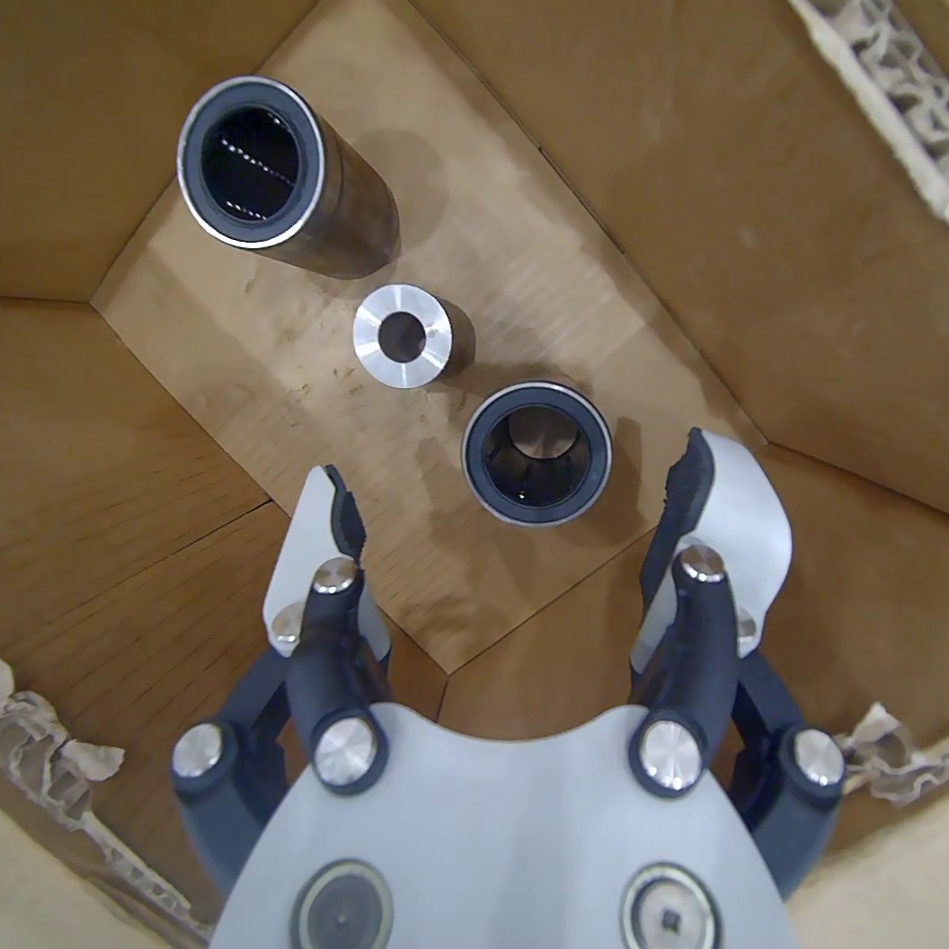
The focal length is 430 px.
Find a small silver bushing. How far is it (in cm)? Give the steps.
Position in the image: (403, 334)
Edges: (412, 285), (412, 387)
Span in pixels = 387 - 285 = 102 px
Real span ≈ 3.6 cm
Distance = focal length * real span / span in pixels = 430 * 3.6 / 102 = 15.2 cm
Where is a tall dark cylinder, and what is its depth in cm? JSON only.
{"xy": [262, 194], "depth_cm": 15.5}
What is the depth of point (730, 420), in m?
0.202
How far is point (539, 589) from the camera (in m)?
0.229
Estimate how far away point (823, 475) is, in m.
0.156
